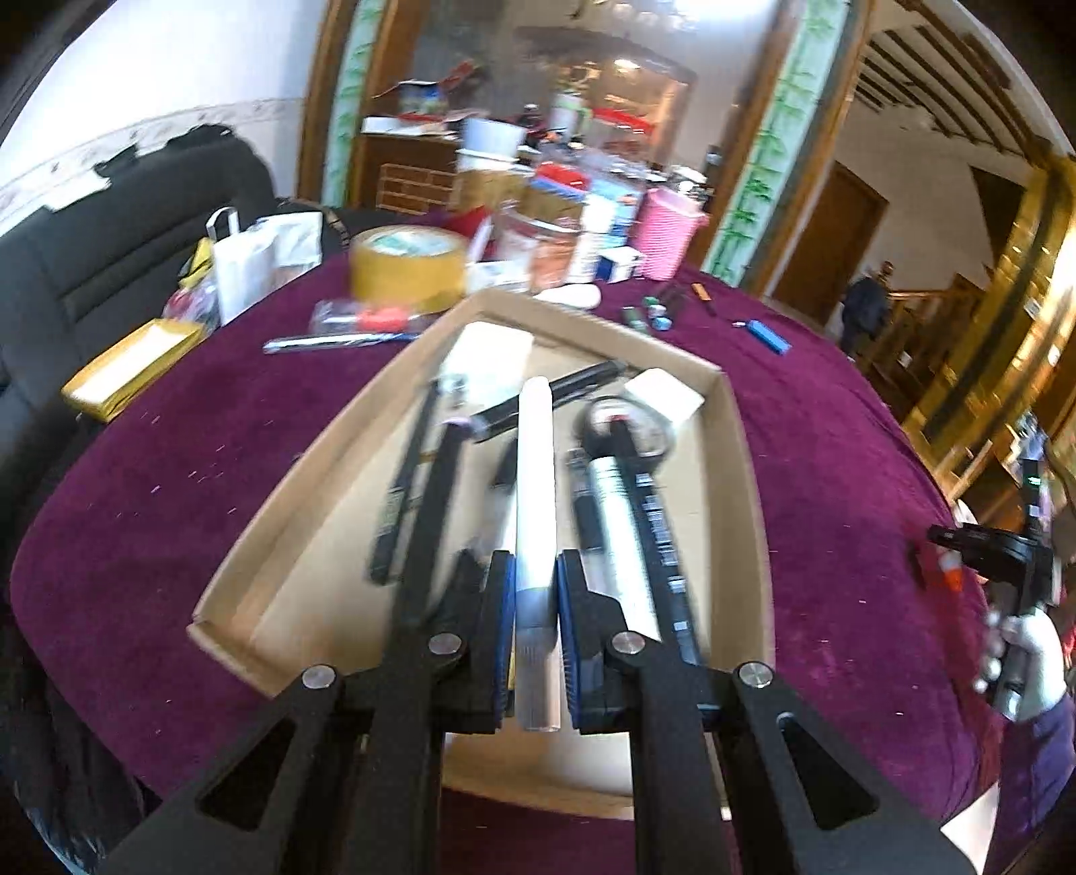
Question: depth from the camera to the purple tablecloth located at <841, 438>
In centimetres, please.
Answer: Estimated at 39.8 centimetres.

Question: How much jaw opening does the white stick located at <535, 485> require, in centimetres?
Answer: 1.2 centimetres wide.

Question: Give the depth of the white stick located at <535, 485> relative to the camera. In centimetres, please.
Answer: Maybe 12.9 centimetres.

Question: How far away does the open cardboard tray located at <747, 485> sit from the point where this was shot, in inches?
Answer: That's 8.3 inches.

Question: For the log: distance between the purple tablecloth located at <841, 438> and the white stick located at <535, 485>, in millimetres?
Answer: Around 457 millimetres, point to point.

